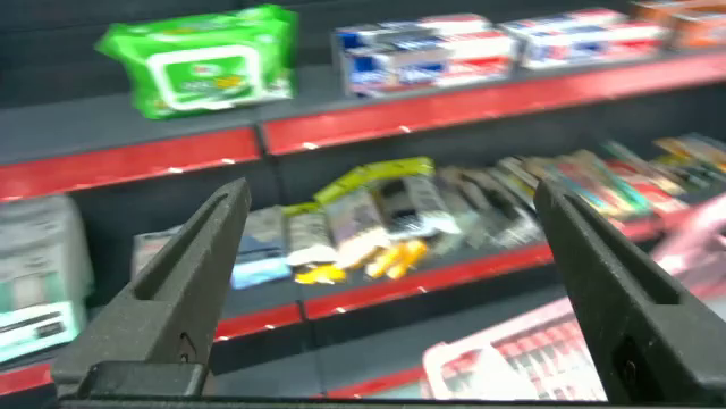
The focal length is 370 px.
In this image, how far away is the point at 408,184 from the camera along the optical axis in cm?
84.3

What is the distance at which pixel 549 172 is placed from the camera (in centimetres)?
96.1

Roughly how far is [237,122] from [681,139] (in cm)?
124.0

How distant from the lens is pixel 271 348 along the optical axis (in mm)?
1049

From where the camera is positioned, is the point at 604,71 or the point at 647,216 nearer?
the point at 604,71

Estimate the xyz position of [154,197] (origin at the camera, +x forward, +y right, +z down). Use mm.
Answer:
(852, -466, -20)

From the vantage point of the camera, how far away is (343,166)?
2.932 feet

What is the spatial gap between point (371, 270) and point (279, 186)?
11.90 inches

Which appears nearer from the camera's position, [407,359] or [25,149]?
[25,149]

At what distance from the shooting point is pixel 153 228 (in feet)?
2.949

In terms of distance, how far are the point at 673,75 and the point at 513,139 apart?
400 millimetres

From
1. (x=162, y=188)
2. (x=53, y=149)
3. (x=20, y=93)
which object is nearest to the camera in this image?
(x=53, y=149)

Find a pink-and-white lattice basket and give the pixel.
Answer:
(511,361)

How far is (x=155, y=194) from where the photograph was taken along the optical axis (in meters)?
0.849

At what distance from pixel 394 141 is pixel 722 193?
0.821m

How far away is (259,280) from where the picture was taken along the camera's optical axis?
785mm

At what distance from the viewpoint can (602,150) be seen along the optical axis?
103.9 centimetres

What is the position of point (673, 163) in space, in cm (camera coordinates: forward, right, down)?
(99.2, 84.8, -11.5)
